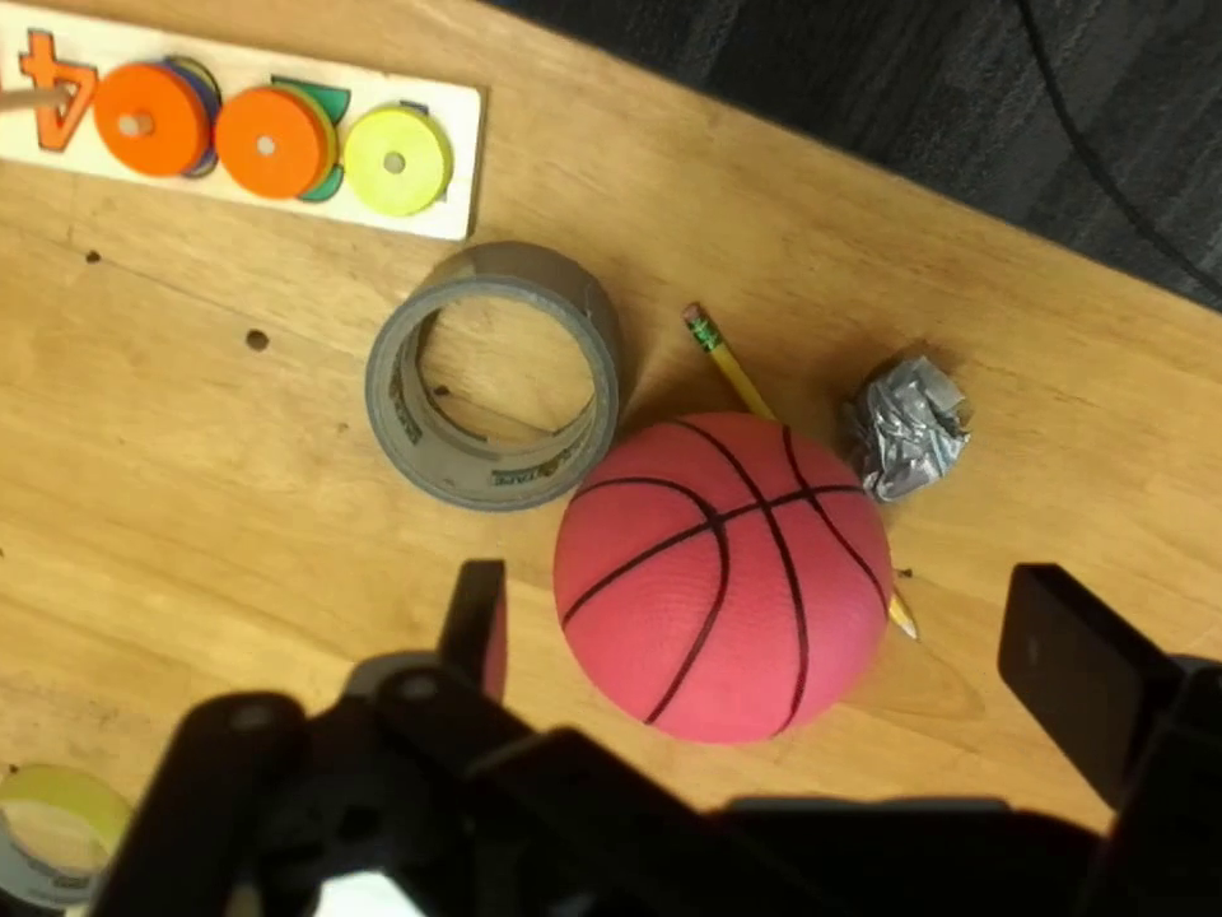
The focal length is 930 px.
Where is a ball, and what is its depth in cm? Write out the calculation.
Pixel: (726, 586)
Opposite edges: (570, 500), (872, 656)
Size in pixels = sqrt((872 - 570)^2 + (656 - 500)^2) = 340 px
True size ≈ 11.2 cm
Distance = focal length * true size / size in pixels = 930 * 11.2 / 340 = 30.6 cm
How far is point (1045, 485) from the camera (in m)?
0.38
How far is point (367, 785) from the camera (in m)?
0.11
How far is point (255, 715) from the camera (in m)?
0.11
